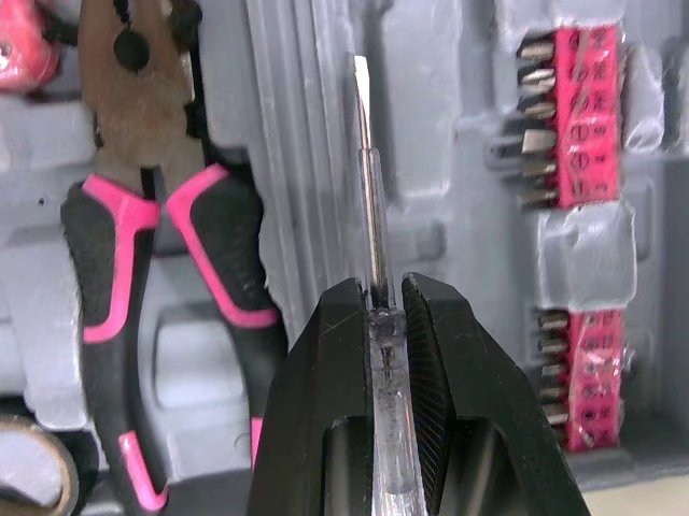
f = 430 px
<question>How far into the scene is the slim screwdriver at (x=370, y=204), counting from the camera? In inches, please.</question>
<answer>4.2 inches</answer>
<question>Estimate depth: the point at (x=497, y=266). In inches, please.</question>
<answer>4.8 inches</answer>
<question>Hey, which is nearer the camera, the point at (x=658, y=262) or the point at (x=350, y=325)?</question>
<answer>The point at (x=350, y=325)</answer>
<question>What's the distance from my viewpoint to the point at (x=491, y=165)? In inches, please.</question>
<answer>4.7 inches</answer>
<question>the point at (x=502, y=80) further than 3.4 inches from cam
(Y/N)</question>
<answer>Y</answer>
